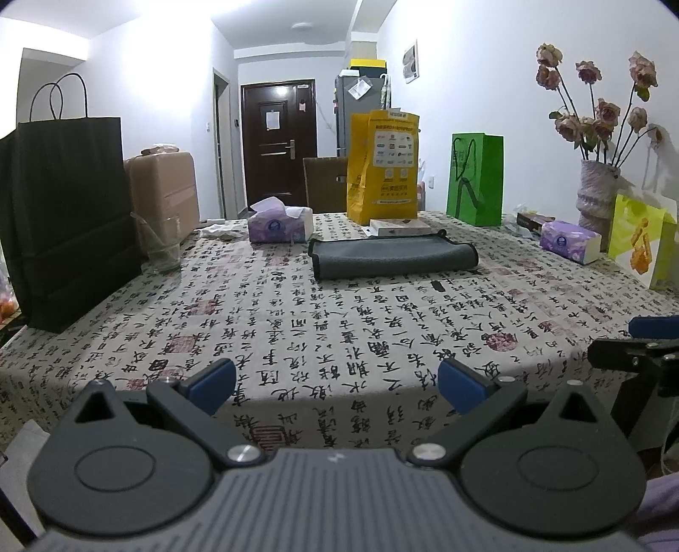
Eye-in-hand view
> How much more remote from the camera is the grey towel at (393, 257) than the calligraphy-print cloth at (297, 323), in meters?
0.135
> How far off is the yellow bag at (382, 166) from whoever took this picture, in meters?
0.760
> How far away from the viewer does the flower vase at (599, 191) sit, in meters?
0.585
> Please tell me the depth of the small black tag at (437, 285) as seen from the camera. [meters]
0.476
